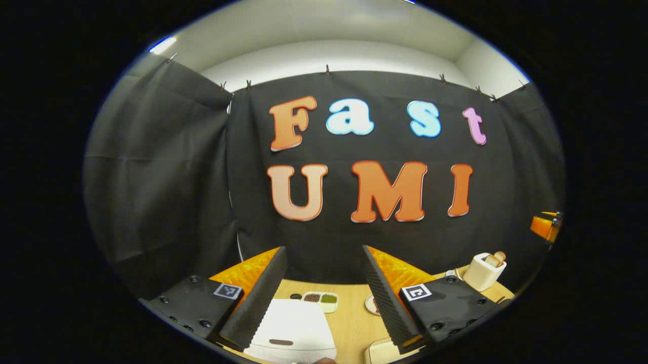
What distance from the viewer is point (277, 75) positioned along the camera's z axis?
87.8 centimetres

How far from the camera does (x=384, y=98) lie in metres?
0.724

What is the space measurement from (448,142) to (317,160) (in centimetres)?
72.7

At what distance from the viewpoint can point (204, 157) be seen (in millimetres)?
724

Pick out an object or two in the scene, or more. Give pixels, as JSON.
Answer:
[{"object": "squat cream toaster", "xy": [484, 270]}, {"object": "rice cooker", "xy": [291, 331]}]

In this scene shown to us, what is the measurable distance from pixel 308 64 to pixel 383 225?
4.101 feet

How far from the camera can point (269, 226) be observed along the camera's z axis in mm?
933

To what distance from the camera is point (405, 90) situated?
2.259ft

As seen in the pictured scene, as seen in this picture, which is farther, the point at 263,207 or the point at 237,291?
the point at 263,207

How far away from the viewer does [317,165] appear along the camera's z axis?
0.831m

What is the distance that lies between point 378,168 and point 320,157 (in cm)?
30.0

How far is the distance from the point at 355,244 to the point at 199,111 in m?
1.231

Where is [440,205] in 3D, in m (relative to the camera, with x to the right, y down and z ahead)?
(0.599, 0.123, 0.664)

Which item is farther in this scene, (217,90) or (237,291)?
(217,90)

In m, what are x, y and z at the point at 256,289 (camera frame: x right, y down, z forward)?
(-0.042, 0.077, 0.076)

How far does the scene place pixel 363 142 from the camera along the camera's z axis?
30.10 inches

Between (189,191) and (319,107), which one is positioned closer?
(189,191)

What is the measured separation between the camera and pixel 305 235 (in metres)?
0.857
